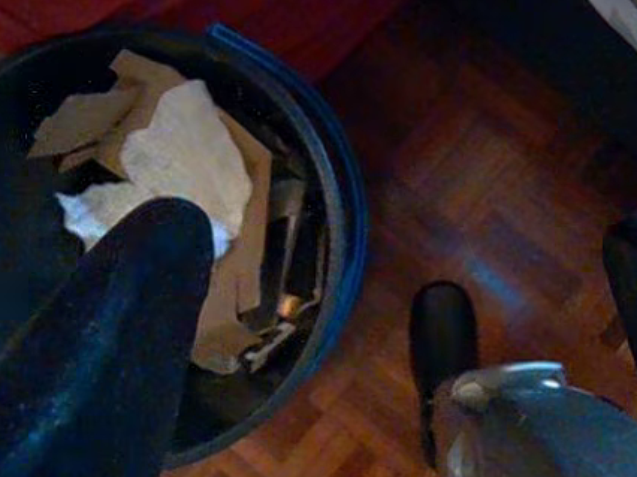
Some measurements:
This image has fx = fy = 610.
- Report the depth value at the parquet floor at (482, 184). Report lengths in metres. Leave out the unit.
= 0.600
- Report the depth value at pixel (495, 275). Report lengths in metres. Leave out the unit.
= 0.598
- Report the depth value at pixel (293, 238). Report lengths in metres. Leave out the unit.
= 0.416
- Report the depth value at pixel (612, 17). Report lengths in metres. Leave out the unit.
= 0.337
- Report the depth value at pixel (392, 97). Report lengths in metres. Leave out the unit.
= 0.608
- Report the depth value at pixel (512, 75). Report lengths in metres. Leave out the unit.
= 0.590
